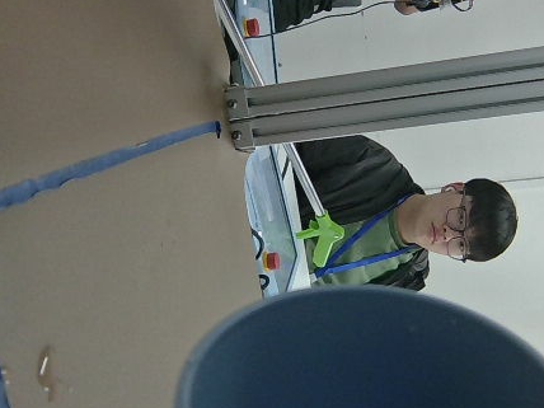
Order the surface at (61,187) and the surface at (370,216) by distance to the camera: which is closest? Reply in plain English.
Pretty sure it's the surface at (61,187).
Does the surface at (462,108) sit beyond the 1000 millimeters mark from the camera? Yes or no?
no
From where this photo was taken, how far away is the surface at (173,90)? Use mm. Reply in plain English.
That's 491 millimeters.
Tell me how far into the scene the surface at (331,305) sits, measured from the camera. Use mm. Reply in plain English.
It's roughly 165 millimeters from the lens.
